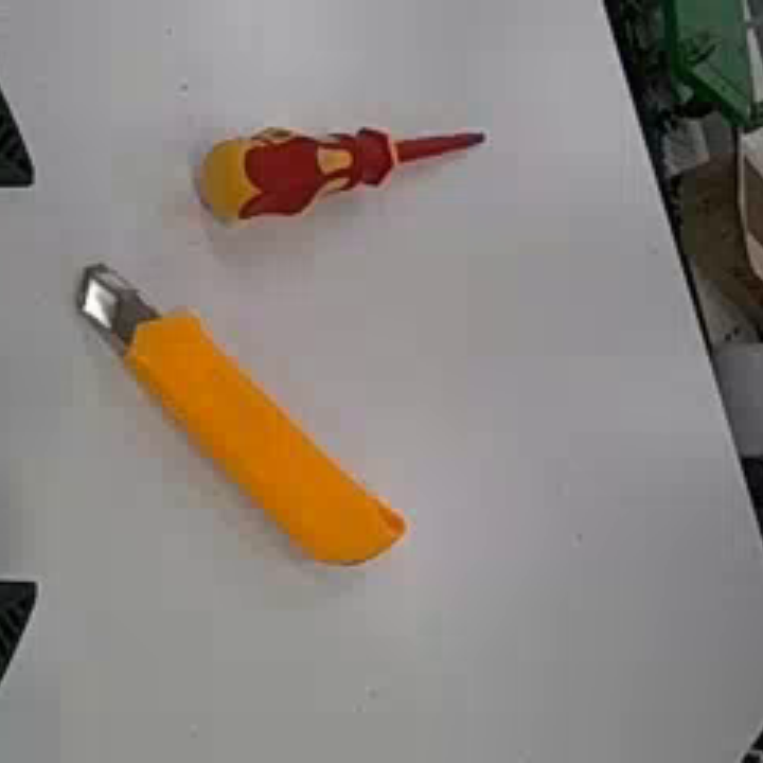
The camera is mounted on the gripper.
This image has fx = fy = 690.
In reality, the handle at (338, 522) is 28 mm wide.
